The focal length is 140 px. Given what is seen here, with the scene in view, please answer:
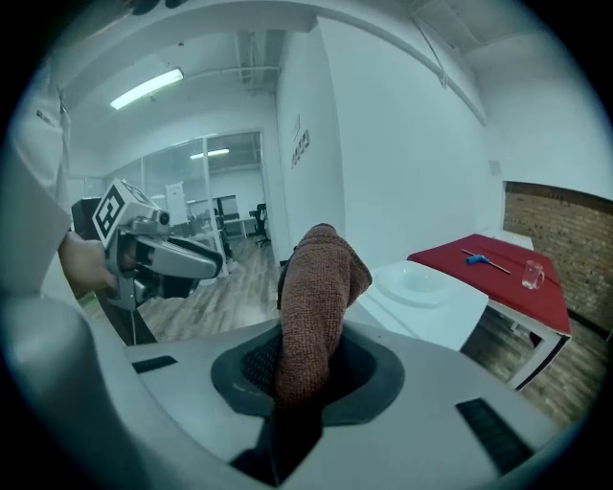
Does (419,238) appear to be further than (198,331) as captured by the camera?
No

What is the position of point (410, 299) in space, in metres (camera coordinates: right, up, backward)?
(0.193, -0.100, -0.238)

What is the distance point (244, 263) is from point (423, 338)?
2.99 metres

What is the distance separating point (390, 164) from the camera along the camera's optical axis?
0.52 meters

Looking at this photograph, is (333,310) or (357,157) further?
(357,157)

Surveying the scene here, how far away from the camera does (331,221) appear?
0.64 meters

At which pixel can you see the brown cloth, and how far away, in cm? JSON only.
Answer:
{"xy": [322, 283], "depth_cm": 8.8}

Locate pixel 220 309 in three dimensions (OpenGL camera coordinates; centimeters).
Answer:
(-102.5, -71.5, -143.4)

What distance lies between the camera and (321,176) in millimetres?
667

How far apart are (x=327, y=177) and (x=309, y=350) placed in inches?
25.92

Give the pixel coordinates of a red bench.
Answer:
(498,264)

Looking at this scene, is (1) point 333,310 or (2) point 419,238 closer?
(1) point 333,310

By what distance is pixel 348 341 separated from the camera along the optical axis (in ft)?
0.24

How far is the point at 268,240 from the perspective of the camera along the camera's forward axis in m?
3.98

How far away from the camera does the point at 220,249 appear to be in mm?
2219

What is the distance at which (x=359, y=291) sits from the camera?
112 millimetres

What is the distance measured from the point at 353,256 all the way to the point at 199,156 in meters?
2.87

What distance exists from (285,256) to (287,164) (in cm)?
145.9

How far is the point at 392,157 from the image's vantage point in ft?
1.70
